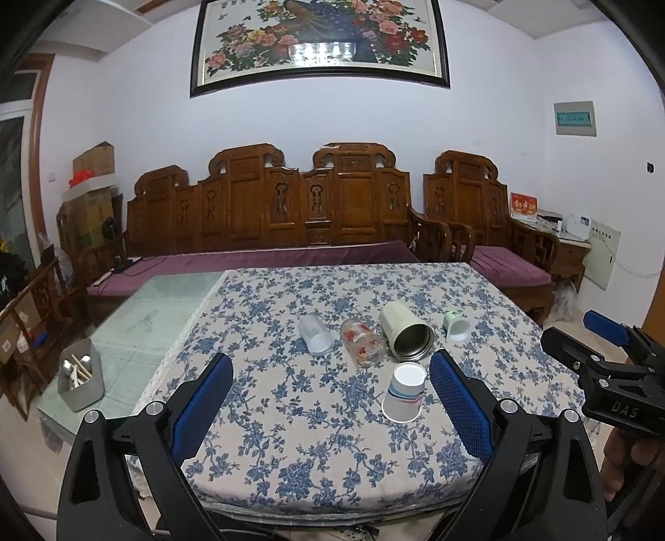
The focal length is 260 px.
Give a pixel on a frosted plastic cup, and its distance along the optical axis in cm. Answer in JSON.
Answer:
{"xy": [315, 334], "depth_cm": 53.2}

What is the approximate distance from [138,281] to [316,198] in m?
1.201

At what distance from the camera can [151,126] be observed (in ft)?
4.289

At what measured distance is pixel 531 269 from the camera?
1.146 meters

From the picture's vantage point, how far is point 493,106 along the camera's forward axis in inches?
51.08

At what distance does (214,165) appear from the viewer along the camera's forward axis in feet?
4.791

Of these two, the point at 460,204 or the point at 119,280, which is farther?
the point at 460,204

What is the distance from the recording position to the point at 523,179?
1.482 meters

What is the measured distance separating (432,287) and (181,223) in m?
1.629

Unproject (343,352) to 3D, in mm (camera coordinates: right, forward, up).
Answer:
(26, 535, -148)

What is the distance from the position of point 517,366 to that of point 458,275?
1.613 feet

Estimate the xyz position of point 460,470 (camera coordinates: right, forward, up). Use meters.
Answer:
(0.189, 0.265, -0.275)

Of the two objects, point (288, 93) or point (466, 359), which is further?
point (288, 93)

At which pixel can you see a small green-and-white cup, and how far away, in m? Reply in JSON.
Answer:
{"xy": [456, 326], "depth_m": 0.532}

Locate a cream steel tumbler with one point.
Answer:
(405, 331)

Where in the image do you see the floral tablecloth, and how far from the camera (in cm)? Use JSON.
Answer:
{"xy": [291, 437], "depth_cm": 34.6}

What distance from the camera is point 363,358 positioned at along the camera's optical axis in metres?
0.508

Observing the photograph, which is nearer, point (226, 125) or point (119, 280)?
point (119, 280)

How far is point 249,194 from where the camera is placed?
4.997 feet

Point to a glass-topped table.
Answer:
[158,316]

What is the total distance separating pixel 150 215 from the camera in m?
1.512

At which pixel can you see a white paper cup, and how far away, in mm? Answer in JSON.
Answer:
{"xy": [404, 392], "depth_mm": 341}

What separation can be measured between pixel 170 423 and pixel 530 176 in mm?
2356
